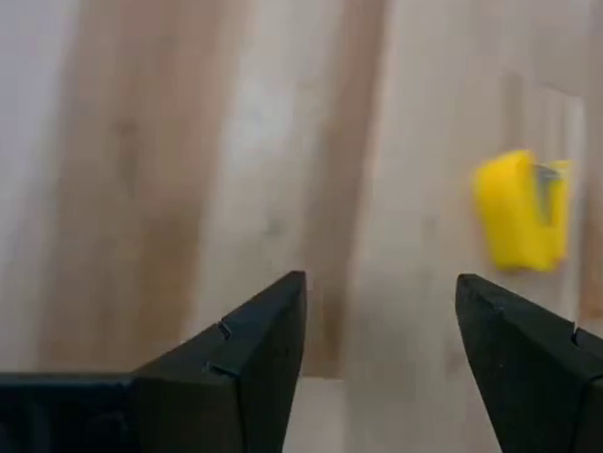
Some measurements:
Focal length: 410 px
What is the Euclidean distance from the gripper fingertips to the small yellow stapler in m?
Distance is 0.062 m.

